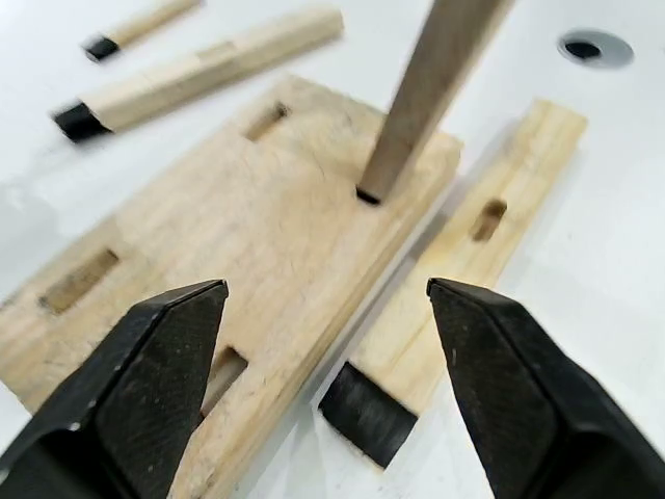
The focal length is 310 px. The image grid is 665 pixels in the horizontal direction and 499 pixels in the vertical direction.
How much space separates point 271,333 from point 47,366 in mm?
106

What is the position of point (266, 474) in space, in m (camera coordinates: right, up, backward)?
(-0.029, -0.094, -0.144)

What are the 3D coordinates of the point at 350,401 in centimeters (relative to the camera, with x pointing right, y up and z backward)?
(0.9, -5.9, -13.9)

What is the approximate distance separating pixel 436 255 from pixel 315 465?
12.0 cm

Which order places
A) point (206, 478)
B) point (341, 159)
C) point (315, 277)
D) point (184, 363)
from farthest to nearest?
1. point (341, 159)
2. point (315, 277)
3. point (206, 478)
4. point (184, 363)

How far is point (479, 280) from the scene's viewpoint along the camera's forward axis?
163 mm

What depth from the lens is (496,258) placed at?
16.9 centimetres

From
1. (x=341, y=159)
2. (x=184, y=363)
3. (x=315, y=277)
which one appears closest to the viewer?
(x=184, y=363)

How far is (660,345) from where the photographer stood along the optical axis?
158 millimetres

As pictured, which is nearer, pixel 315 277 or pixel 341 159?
pixel 315 277

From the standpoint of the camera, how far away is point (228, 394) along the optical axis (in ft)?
0.44

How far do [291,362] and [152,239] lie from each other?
110mm

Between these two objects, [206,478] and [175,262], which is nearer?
[206,478]

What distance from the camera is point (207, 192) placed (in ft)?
0.64

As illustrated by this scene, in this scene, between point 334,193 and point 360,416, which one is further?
point 334,193

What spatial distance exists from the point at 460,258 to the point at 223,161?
16.0cm

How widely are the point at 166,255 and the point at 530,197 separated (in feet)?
0.69

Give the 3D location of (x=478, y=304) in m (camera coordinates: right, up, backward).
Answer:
(0.034, -0.008, -0.072)

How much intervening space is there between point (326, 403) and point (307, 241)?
82mm

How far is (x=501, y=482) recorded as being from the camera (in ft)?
0.21

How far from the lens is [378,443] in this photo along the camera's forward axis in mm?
134

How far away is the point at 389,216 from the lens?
0.18 meters

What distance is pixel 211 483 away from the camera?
118 millimetres
